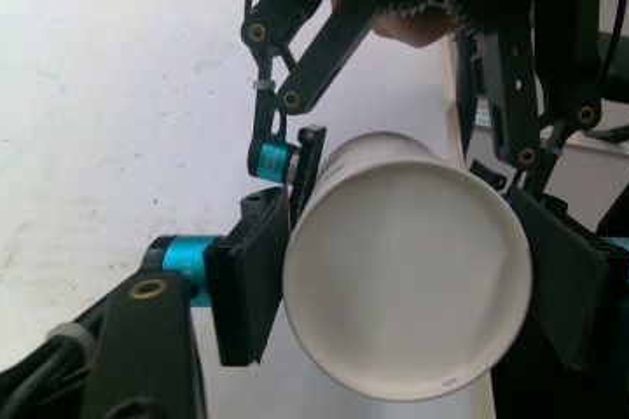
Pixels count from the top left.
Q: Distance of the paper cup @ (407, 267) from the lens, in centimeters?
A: Around 8.5 centimeters.
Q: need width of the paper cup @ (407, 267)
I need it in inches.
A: I'd estimate 2.1 inches.
